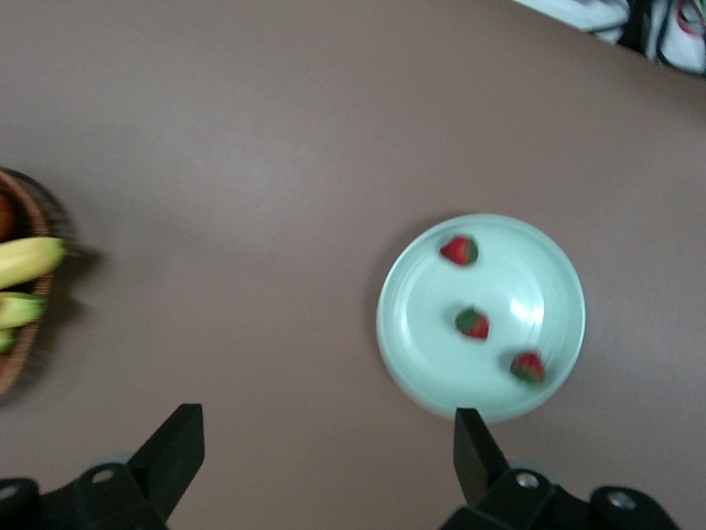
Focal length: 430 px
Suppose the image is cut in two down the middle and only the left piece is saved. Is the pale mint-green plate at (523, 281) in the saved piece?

no

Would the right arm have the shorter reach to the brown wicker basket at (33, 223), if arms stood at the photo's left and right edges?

no

